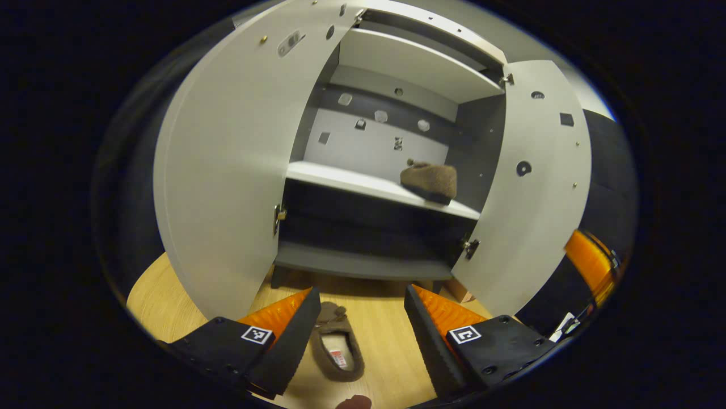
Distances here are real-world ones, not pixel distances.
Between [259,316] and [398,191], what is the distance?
0.336 m

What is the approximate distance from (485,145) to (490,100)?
0.628 ft

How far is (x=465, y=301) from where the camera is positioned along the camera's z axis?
0.463 metres

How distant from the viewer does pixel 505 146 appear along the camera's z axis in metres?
0.323

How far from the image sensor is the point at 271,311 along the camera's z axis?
0.311 ft

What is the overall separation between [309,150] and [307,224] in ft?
0.945

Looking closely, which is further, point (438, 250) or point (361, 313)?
point (438, 250)

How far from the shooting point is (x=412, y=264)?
0.457 m

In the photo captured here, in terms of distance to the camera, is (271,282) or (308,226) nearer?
(271,282)

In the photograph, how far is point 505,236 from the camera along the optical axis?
29.7 cm

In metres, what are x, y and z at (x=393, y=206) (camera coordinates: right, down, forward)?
(0.111, -0.003, 0.617)

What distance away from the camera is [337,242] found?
0.492 m

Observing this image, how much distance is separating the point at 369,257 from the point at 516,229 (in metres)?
0.366

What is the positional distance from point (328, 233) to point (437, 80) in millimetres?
675

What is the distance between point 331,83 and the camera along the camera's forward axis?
48.6 centimetres

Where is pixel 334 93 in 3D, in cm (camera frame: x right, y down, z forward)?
(-9.0, -44.2, 50.4)

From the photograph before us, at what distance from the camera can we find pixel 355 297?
436 mm

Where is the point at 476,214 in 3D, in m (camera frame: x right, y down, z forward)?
(0.285, 0.020, 0.383)

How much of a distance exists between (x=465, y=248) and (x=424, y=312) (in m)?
0.384

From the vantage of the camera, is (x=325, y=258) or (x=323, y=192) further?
(x=323, y=192)

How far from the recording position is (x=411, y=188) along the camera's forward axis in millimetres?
389
